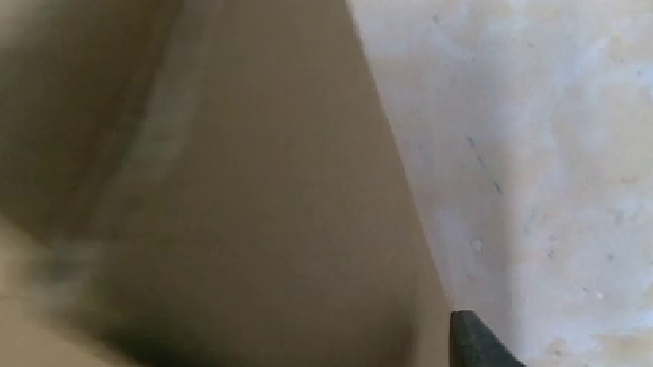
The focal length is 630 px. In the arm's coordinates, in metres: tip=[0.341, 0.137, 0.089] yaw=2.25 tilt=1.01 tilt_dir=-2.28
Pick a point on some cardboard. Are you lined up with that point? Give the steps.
Cardboard: at (164, 126)
Going straight down, the gripper lands at: (394, 334)
Offset right in the image ≈ 0.006 m (measured in the arm's xy plane; from this camera angle, the point appears left of the landing spot)
Offset up in the image ≈ 0.022 m
Image right, in the arm's axes = (cos(yaw), sin(yaw)) = (cos(2.25), sin(2.25)) = (-0.628, 0.778)
Image up, in the arm's axes = (-sin(yaw), cos(yaw)) = (-0.778, -0.628)
Move = offset right × image right + offset up × image up = 0.006 × (-0.628, 0.778) + 0.022 × (-0.778, -0.628) = (-0.021, -0.009) m
New position = tip + move = (0.341, 0.137) + (-0.021, -0.009) = (0.320, 0.128) m
Distance to move = √((-0.021)² + (-0.009)²) = 0.023 m
Lined up (within 0.02 m)? 0.023 ≥ 0.02, so no
